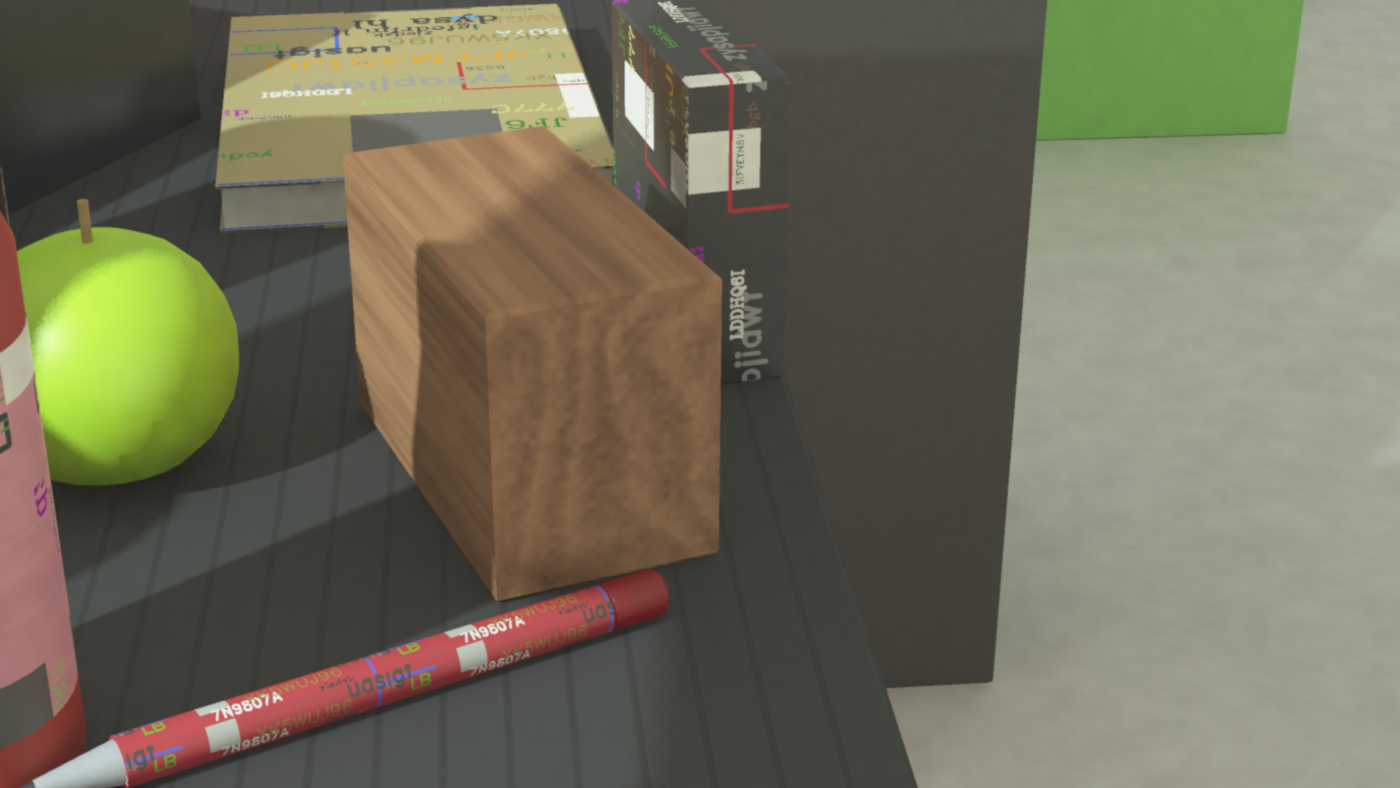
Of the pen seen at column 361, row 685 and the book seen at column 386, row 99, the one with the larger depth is the book.
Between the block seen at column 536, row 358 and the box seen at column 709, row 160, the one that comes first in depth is the block.
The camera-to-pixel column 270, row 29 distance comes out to eighty-one centimetres.
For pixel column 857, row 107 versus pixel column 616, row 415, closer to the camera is pixel column 616, row 415.
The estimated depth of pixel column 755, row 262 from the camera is fifty-six centimetres.
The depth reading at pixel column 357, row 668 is forty-three centimetres.
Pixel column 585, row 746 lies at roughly forty-three centimetres from the camera.
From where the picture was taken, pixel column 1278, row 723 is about two hundred three centimetres away.
